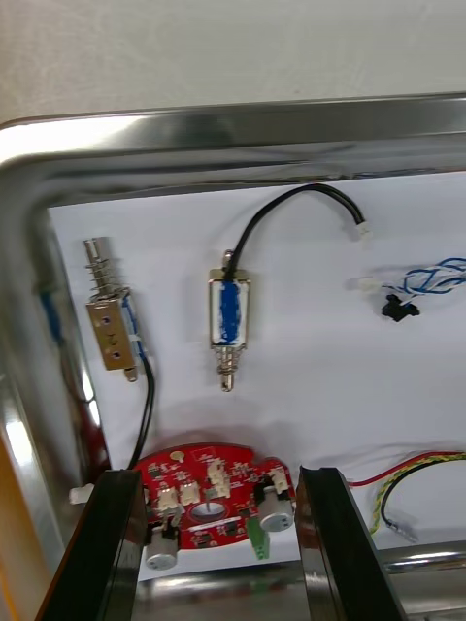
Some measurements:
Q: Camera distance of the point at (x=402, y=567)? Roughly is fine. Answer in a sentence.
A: The camera sees the point at (x=402, y=567) at a depth of 216 millimeters.
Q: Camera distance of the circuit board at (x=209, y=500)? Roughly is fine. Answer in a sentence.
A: The camera sees the circuit board at (x=209, y=500) at a depth of 187 millimeters.
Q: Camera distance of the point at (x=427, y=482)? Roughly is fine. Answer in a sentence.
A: The camera sees the point at (x=427, y=482) at a depth of 206 millimeters.
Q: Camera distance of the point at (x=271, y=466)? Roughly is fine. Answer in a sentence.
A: The camera sees the point at (x=271, y=466) at a depth of 178 millimeters.
